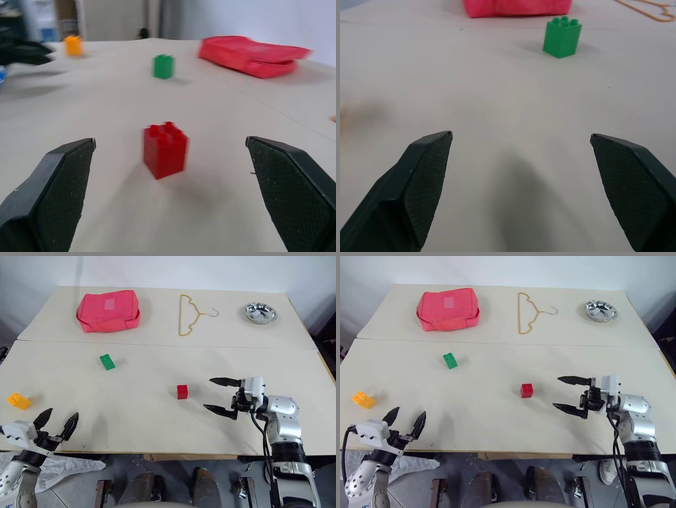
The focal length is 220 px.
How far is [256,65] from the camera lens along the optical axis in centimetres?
49.3

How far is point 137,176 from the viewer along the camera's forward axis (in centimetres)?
19.9

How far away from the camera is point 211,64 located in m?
0.567

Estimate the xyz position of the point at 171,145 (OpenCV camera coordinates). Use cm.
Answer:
(0.3, 1.6, 18.7)

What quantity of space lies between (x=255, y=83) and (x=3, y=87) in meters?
0.460

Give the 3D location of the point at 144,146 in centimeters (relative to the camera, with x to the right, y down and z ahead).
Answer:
(-2.2, 1.9, 20.8)

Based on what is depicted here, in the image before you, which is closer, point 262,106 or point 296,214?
point 296,214

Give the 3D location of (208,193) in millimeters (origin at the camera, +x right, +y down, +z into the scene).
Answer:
(34, 56, 184)

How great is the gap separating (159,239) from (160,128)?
9.5 centimetres

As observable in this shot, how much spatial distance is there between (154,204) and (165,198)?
0.011 meters

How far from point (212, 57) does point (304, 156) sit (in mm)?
528

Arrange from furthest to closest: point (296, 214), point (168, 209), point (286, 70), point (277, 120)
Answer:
point (286, 70)
point (277, 120)
point (168, 209)
point (296, 214)

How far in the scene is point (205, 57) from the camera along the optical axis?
59.1 cm

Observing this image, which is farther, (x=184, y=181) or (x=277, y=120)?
(x=277, y=120)

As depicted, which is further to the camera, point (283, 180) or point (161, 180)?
point (161, 180)

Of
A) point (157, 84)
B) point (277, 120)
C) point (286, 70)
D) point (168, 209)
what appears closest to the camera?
point (168, 209)

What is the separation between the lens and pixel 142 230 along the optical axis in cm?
15.1

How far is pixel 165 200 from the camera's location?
0.579ft

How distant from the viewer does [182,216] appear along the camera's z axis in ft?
0.533

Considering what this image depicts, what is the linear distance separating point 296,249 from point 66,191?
0.074 meters

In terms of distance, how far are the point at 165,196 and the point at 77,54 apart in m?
0.511

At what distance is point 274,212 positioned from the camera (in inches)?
3.14

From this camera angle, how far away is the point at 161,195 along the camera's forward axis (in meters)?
0.181
